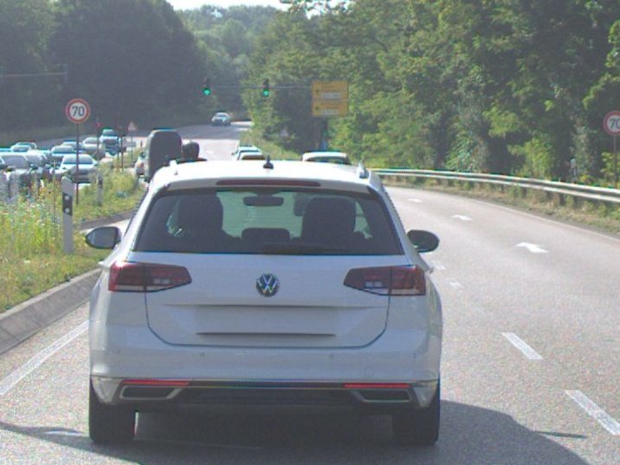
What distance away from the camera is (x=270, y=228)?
45.0 feet

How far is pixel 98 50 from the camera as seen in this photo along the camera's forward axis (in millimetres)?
74963

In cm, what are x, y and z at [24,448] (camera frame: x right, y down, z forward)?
(-142, 107, 1485)

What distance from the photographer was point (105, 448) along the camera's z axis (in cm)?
1469

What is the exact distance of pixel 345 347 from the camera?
13.7 metres

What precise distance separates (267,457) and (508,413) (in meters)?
2.91

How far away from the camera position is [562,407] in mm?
17522

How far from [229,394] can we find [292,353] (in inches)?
13.6

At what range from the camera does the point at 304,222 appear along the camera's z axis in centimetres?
1368

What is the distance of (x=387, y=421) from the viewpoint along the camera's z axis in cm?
1404

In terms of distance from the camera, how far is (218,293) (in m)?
13.7

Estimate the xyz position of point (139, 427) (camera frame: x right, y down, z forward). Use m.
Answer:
(-0.81, 0.92, 14.11)

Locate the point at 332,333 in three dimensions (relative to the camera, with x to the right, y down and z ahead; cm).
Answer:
(10, 46, 1367)

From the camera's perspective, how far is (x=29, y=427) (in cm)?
1582
